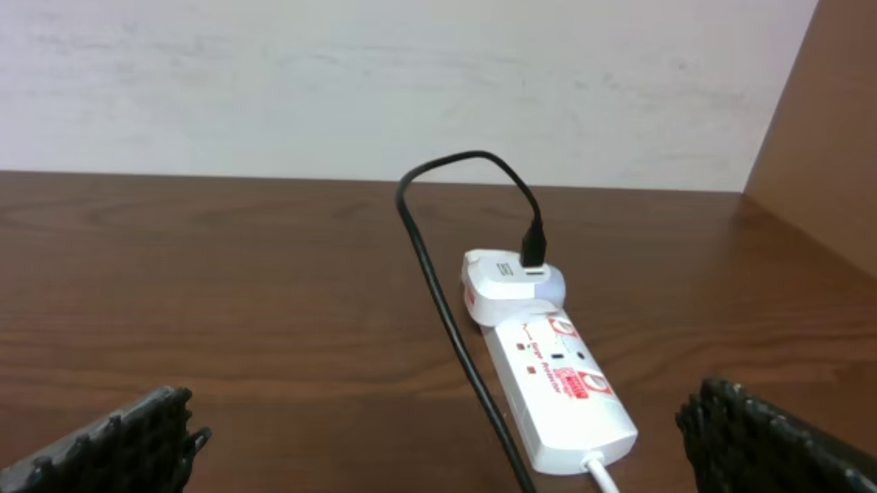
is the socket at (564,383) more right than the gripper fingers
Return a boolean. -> true
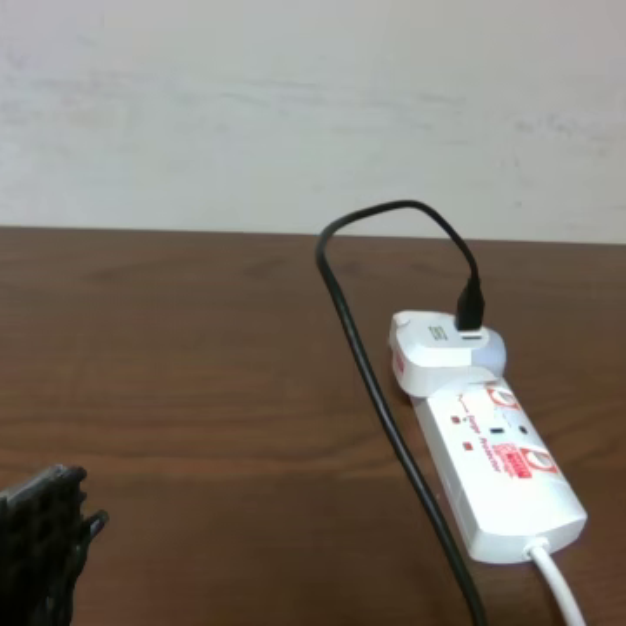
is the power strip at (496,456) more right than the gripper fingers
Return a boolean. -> true
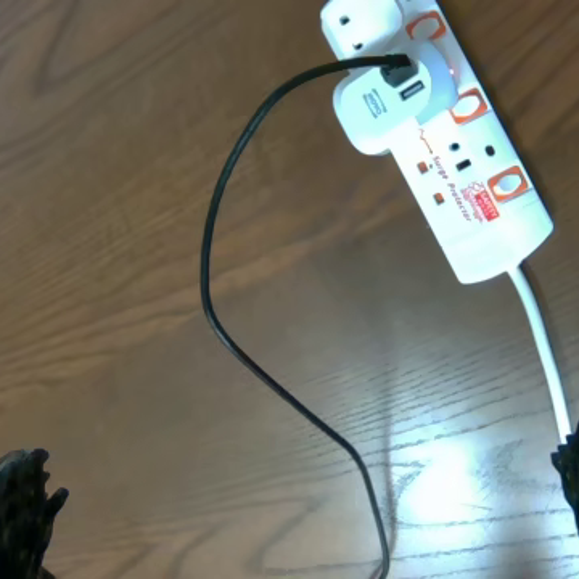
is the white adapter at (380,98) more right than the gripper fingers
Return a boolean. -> true
